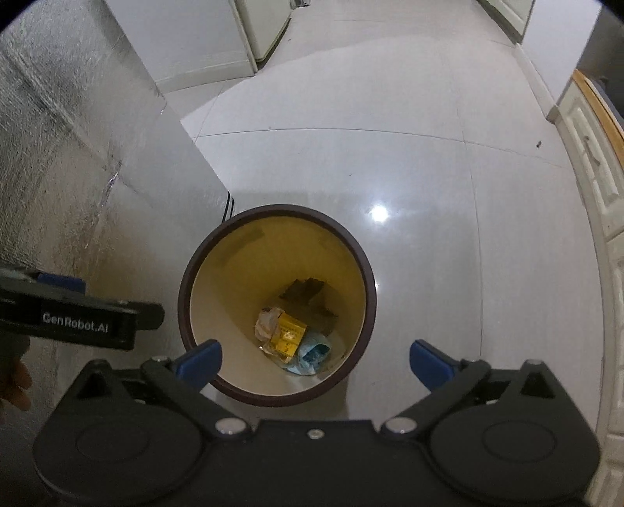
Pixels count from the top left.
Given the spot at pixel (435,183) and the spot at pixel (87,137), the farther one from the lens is the spot at pixel (435,183).
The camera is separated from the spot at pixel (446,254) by 59.6 centimetres.
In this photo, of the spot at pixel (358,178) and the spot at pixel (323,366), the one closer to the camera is the spot at pixel (323,366).
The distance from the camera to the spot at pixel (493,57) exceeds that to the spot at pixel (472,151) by 13.8 centimetres.
